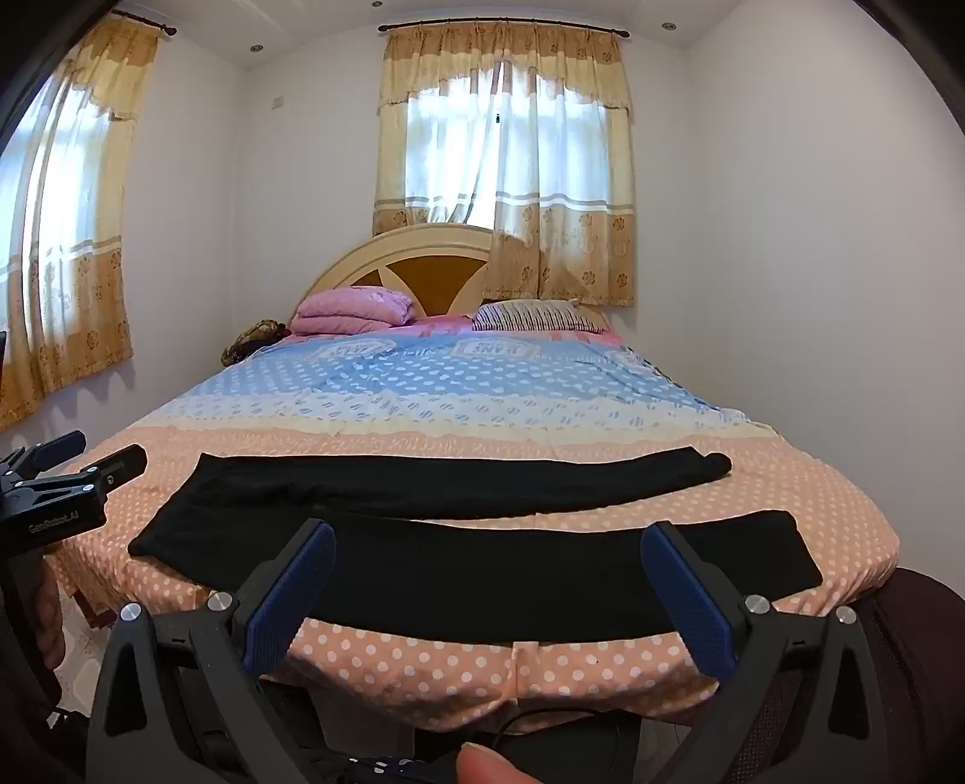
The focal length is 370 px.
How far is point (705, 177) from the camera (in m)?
1.566
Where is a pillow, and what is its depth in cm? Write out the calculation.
Position in the image: (514, 314)
Opposite edges: (476, 314), (586, 316)
Size in pixels = sqrt((586 - 476)^2 + (316 - 314)^2) = 110 px
Real size ≈ 53.5 cm
Depth = focal length * real size / size in pixels = 370 * 53.5 / 110 = 180.0 cm
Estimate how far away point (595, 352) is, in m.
1.299
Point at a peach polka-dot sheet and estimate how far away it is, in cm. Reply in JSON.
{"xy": [430, 684], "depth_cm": 24.8}
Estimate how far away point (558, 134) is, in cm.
160.1
